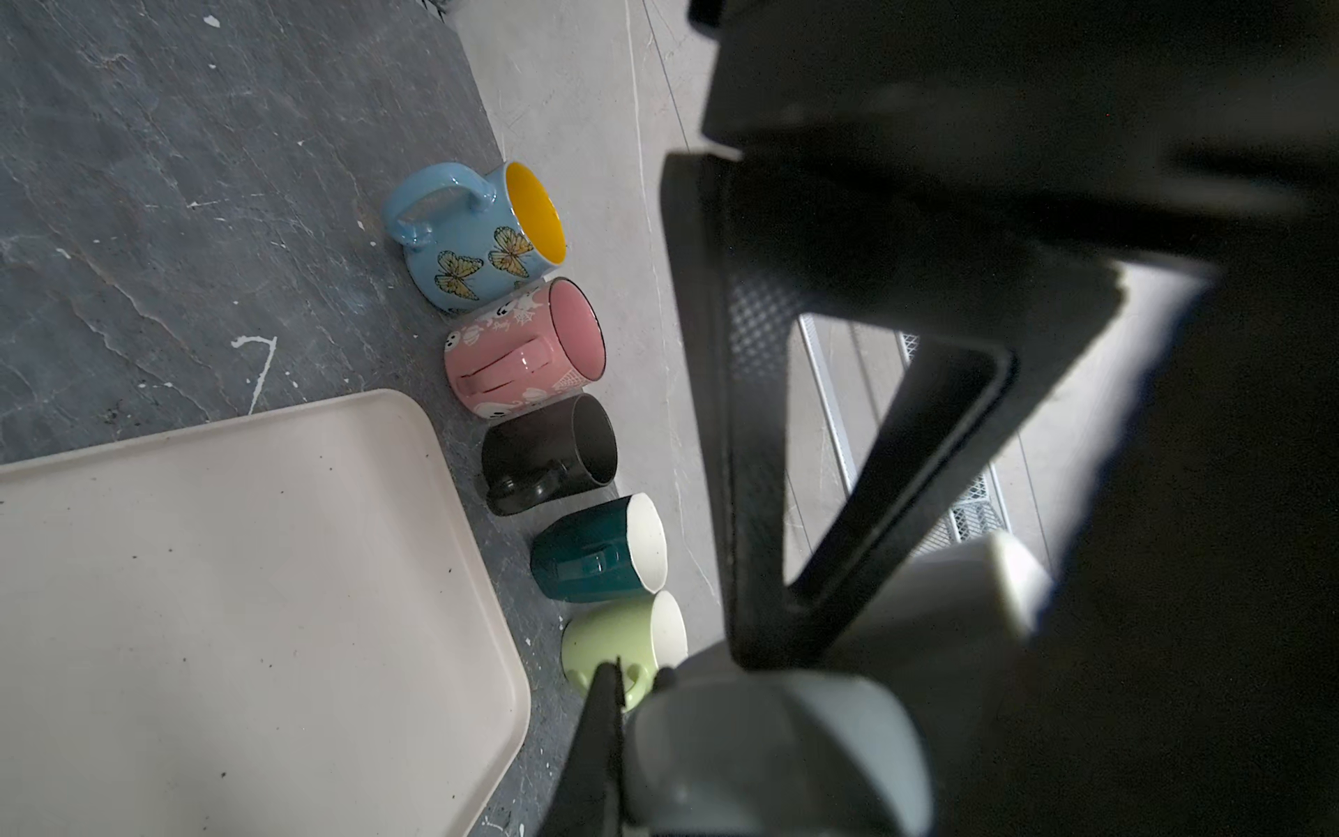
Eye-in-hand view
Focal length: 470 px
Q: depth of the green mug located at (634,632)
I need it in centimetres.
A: I'd say 41.3 cm.
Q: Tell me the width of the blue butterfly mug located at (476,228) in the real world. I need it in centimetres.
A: roughly 13.1 cm
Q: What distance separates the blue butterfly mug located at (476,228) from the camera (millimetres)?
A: The depth is 363 mm.
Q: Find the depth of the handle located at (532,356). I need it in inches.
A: That's 14.3 in.
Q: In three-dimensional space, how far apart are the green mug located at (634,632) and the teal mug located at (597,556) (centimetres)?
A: About 7.7 cm apart.
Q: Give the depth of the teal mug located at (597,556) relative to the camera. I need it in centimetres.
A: About 39.4 cm from the camera.
